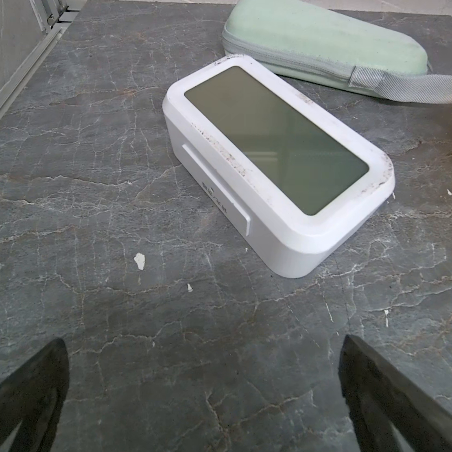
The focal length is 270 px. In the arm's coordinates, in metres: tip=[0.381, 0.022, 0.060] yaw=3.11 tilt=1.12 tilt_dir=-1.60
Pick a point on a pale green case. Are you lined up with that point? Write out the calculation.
Pale green case: at (312, 44)
Where the gripper would land if lowered vertically: (203, 379)
Offset right in the picture: about 0.095 m
Offset up in the picture: about 0.223 m
Picture right, in the arm's axes = (cos(yaw), sin(yaw)) = (cos(3.11), sin(3.11)) = (-1.000, 0.032)
Picture up, in the arm's axes = (-sin(yaw), cos(yaw)) = (-0.032, -1.000)
Move = offset right * picture right + offset up * picture up = 0.095 * (-1.000, 0.032) + 0.223 * (-0.032, -1.000) = (-0.102, -0.220) m
Target = tip + move = (0.381, 0.022) + (-0.102, -0.220) = (0.279, -0.198) m
Length of the move = sqrt((-0.102)^2 + (-0.220)^2) = 0.242 m
Lined up (within 0.02 m)? 0.242 >= 0.02, so no
